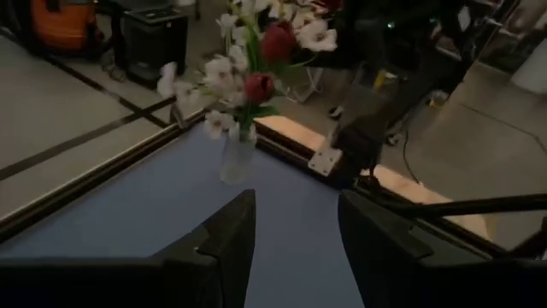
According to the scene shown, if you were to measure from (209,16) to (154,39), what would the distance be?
2.339 metres

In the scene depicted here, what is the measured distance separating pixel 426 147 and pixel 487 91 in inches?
116.87

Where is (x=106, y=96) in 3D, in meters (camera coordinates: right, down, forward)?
(-1.266, -0.452, 2.059)

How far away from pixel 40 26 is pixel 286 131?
2517 millimetres

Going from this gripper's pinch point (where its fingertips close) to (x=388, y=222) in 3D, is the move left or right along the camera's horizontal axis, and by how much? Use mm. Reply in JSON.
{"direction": "right", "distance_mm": 21}

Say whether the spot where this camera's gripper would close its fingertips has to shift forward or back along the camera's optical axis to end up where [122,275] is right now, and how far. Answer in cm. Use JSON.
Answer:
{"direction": "back", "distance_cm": 7.5}

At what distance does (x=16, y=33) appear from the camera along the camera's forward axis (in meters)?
2.190

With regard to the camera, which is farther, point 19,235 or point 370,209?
point 19,235

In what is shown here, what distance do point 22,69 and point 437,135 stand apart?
3.787 m

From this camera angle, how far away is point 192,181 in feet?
1.745

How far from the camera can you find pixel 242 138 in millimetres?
490

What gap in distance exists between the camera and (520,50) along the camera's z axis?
436.2cm

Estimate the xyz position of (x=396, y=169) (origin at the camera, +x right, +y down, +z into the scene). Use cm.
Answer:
(100.2, 11.0, 228.8)

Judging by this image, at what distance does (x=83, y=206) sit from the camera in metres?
0.435

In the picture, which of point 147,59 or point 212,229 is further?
point 147,59

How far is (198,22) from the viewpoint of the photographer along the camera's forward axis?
383.6 centimetres

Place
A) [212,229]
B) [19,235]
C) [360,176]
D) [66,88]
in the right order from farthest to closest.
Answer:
[66,88]
[360,176]
[19,235]
[212,229]

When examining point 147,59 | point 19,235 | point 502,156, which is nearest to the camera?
point 19,235

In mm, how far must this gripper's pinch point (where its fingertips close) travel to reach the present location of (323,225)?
445

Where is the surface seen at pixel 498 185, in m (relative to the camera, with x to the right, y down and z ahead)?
(2.050, 0.263, 2.511)

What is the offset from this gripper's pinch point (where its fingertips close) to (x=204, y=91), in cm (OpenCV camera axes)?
(-10.2, -10.3, 24.9)

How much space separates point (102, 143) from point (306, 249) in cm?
166.3

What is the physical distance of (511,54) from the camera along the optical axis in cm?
444.0

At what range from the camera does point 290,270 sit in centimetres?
44.2

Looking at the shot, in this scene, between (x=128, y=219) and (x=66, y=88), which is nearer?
(x=128, y=219)

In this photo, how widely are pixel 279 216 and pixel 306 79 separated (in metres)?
2.890

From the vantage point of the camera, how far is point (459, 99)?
12.920 ft
